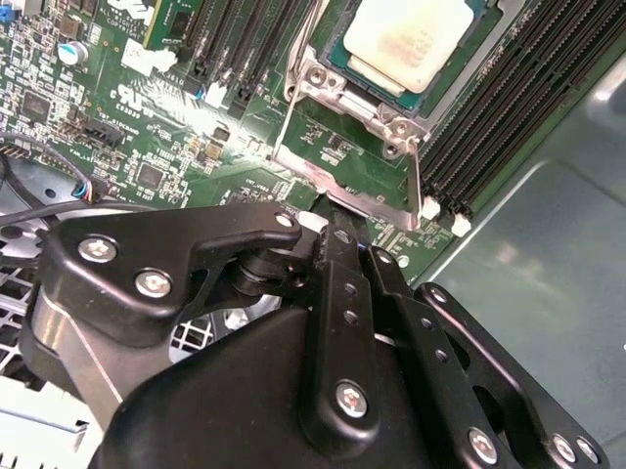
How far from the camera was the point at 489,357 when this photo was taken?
0.10m

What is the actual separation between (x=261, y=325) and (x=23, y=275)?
0.20 meters

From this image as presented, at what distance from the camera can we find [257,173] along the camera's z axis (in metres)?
0.20

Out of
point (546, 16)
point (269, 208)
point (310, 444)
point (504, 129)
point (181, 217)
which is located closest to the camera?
point (310, 444)

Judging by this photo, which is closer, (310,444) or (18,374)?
(310,444)

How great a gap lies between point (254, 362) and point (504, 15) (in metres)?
0.17

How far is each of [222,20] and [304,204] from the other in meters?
0.10

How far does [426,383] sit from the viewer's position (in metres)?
0.08

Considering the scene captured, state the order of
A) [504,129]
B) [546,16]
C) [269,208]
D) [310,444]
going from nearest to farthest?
[310,444], [269,208], [546,16], [504,129]

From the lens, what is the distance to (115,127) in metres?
0.19

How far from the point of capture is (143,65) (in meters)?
0.17

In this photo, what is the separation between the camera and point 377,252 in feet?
0.42

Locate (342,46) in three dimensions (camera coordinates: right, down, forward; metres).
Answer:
(0.013, -0.079, 0.164)

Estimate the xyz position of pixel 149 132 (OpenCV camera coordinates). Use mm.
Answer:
(-79, -49, 188)

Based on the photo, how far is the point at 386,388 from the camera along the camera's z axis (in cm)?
7.8

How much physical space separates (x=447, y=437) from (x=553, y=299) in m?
0.12

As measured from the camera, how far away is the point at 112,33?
0.17 metres

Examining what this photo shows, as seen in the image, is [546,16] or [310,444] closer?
[310,444]

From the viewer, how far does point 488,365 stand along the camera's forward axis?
0.325ft

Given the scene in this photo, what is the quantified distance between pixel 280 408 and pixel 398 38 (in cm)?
15.2

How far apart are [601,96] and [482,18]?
68 millimetres

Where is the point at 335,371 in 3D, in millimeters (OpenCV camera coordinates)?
(4, 24, 66)
